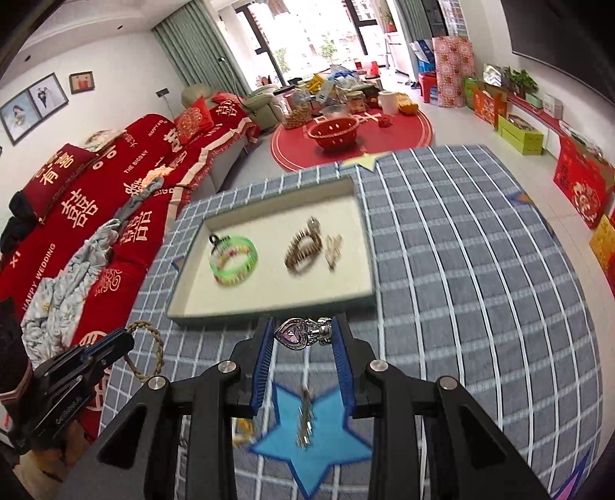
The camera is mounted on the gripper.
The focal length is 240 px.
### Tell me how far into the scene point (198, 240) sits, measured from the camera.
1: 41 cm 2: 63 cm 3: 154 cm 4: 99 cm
1

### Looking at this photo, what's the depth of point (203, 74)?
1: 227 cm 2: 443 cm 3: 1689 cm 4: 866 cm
1

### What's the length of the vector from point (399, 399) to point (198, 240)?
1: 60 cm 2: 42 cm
2

